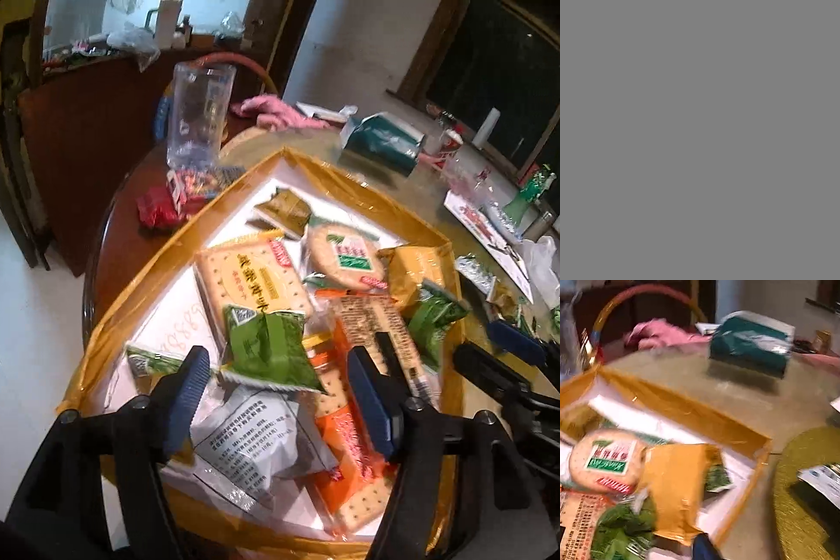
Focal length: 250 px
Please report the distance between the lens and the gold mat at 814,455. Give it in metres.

0.301 m

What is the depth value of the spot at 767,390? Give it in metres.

0.464 m

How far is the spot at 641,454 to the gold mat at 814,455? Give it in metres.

0.218 m

